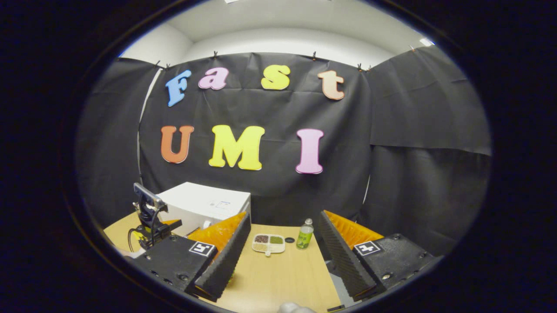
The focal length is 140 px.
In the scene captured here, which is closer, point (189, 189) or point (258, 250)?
point (258, 250)

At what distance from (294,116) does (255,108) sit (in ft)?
0.84

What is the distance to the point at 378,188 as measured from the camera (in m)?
0.68

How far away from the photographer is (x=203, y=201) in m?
0.55

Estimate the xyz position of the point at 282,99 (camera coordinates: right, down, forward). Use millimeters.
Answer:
(15, -440, 813)

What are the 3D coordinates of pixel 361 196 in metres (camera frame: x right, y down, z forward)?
(0.561, 0.284, 0.812)

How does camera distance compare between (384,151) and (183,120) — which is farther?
(183,120)

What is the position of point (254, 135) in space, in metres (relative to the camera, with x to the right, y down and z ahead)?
(-0.158, -0.172, 0.852)

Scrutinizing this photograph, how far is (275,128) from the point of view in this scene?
2.763 ft

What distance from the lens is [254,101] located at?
2.675 ft

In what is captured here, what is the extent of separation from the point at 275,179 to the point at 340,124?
56.1 centimetres

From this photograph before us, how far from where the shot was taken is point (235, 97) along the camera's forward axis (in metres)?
0.81

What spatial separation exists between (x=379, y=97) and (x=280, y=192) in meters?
0.97

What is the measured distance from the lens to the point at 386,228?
20.39 inches

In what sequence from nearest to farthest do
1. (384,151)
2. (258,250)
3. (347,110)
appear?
(258,250)
(384,151)
(347,110)

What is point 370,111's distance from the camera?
2.435ft

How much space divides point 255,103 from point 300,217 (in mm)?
907

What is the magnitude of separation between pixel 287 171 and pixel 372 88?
0.90 meters

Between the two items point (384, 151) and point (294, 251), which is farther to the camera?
point (384, 151)

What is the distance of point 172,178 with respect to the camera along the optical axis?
828 millimetres

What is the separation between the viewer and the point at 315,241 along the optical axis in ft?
2.04

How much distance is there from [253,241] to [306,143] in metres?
0.69

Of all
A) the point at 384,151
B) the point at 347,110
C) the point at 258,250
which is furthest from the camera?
the point at 347,110
